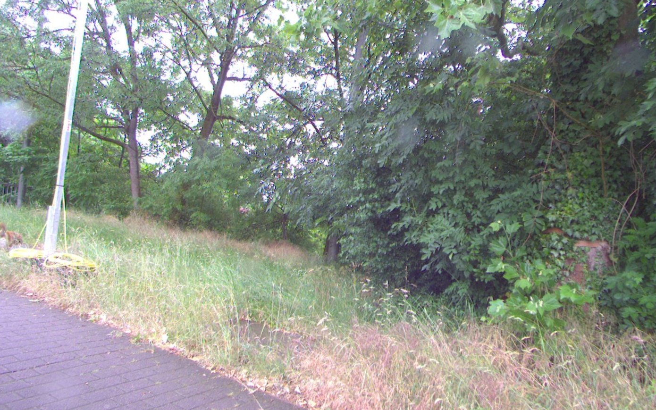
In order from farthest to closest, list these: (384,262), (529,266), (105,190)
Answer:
1. (105,190)
2. (384,262)
3. (529,266)

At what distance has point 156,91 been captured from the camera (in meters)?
12.7

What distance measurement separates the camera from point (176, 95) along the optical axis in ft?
56.6

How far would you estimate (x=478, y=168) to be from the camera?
14.8 feet

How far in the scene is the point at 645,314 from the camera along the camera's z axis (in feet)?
11.7

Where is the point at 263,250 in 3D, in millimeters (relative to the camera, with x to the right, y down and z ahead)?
(-1855, 1282, 13616)

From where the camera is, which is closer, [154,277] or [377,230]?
[377,230]

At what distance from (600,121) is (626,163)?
563mm

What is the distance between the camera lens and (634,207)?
4085 millimetres

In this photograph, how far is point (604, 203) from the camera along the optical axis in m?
3.93

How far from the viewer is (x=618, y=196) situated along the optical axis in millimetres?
3981

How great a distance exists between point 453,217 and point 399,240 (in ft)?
5.11

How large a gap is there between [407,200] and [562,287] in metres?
1.70

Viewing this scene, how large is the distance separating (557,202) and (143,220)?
45.2 feet

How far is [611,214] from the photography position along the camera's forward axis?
397cm

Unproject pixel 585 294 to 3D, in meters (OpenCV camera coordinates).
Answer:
(1.96, 0.66, 3.41)

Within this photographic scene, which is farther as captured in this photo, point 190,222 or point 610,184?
point 190,222

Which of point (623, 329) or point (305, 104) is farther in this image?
point (305, 104)

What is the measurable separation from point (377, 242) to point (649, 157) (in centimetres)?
294

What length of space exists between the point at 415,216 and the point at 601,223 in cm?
178

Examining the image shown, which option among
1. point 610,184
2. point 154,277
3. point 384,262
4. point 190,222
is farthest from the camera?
point 190,222

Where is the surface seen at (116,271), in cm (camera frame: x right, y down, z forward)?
(-269, 83, 606)

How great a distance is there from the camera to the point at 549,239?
4.18m
